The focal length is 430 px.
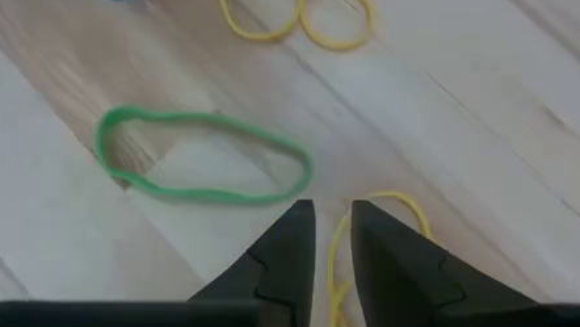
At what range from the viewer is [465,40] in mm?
161

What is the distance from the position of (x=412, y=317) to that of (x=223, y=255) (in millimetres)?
88

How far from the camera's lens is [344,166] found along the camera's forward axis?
152 millimetres

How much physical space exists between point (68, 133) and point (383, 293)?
12.5 cm

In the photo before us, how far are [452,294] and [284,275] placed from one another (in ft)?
0.082

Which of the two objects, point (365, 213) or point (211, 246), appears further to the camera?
point (211, 246)

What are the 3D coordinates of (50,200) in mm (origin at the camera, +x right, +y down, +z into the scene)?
(-83, 13, 148)

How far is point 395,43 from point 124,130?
0.345 feet

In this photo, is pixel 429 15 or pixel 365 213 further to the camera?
pixel 429 15

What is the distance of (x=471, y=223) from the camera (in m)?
0.148

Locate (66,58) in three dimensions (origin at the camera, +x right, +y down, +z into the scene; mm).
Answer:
(-83, -39, 157)

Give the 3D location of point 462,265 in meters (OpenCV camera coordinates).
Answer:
(0.029, 0.017, 0.072)

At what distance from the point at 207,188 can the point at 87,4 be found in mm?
86

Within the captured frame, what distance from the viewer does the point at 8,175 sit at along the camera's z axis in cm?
14.9

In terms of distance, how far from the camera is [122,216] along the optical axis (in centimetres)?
14.7

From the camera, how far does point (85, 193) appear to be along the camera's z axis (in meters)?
0.149

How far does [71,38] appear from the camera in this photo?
15.9 cm

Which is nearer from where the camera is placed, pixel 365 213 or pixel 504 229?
pixel 365 213

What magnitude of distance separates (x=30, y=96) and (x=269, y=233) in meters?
0.120

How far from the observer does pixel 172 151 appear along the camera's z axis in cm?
15.1

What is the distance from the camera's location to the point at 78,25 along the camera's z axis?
0.524ft
